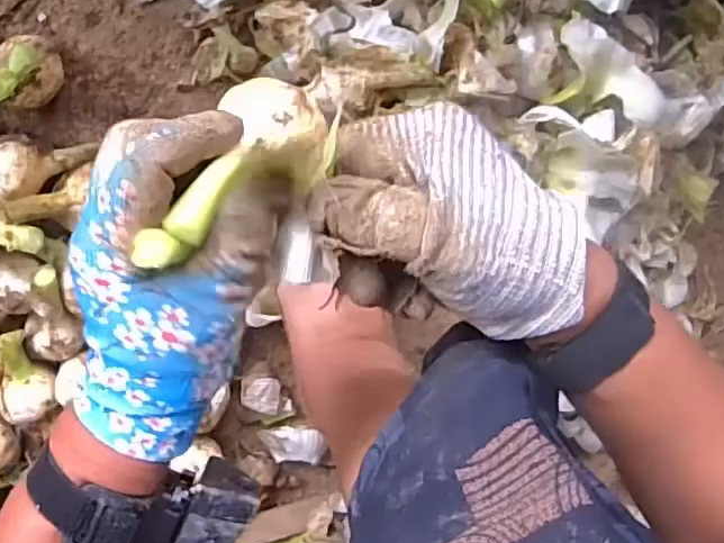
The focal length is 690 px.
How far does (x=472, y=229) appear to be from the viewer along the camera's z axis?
0.235 m

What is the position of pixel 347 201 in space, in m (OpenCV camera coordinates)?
(-0.005, -0.024, 0.237)

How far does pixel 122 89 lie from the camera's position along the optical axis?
44.5 centimetres

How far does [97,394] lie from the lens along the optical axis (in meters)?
0.254

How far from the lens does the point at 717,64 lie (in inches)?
18.94

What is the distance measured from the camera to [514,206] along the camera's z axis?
24.2 cm

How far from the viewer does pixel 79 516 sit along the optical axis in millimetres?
251

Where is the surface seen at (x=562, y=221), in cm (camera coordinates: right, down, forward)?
(7.8, -1.9, 25.7)

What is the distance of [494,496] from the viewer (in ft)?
0.756

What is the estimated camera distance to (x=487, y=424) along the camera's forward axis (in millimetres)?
256

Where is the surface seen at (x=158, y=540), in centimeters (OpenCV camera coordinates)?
(-8.8, 12.2, 28.6)

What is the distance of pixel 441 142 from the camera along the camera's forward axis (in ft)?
0.796
